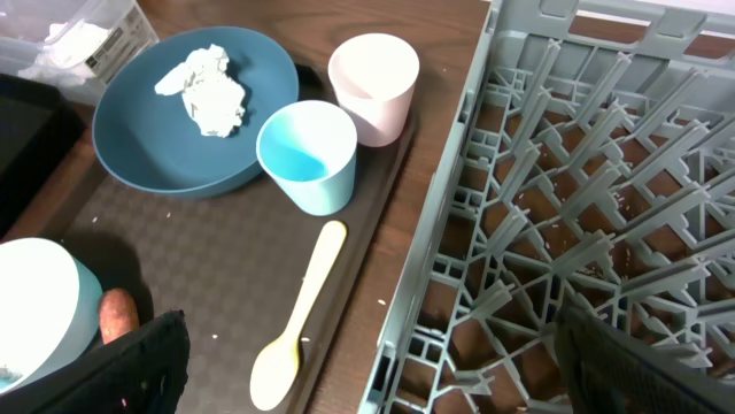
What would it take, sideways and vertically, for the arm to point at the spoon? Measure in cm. Left 6.9 cm, down 16.1 cm
